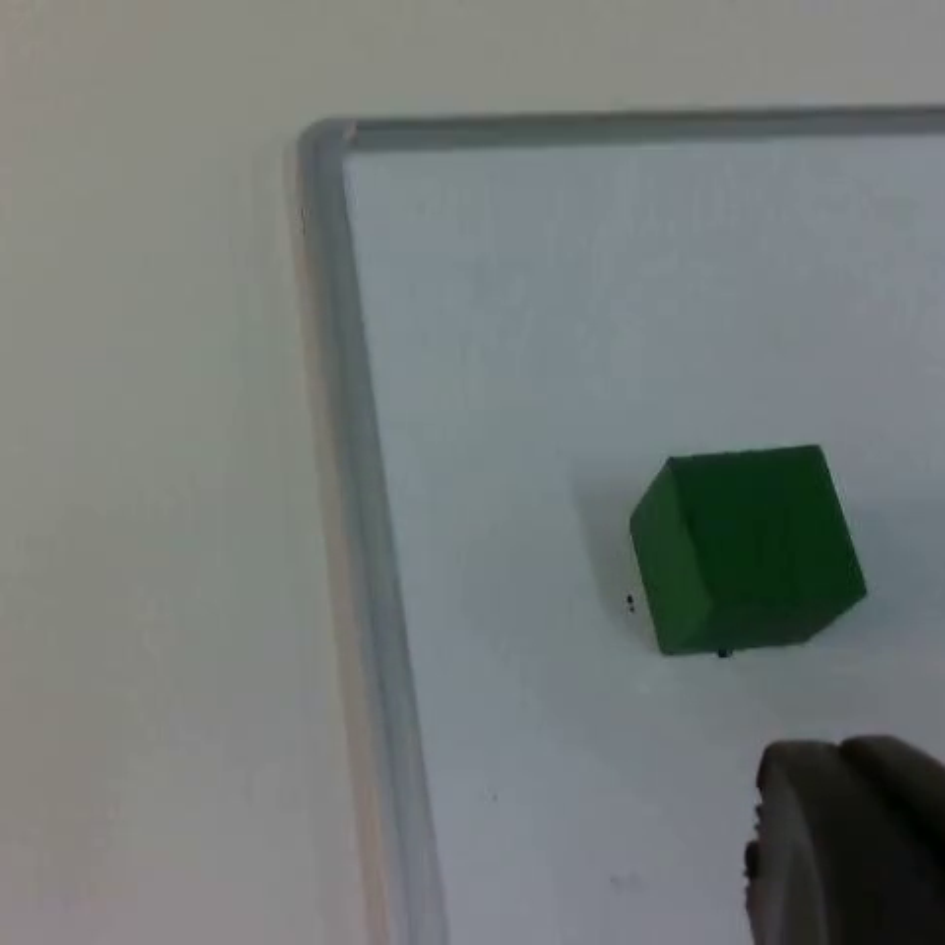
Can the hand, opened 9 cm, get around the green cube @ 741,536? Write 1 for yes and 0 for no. 1
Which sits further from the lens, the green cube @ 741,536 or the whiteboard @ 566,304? The whiteboard
